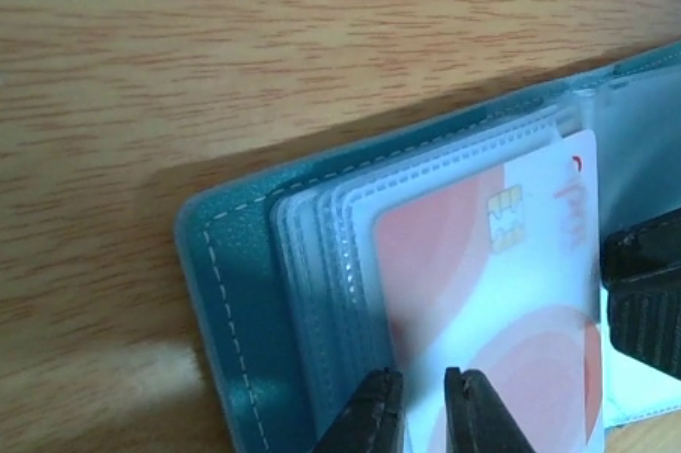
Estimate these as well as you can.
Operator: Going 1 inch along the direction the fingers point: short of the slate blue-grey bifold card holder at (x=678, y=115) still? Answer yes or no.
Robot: Yes
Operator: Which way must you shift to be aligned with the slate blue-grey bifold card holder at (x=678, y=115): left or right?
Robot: right
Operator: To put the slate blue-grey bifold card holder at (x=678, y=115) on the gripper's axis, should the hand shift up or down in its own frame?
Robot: Up
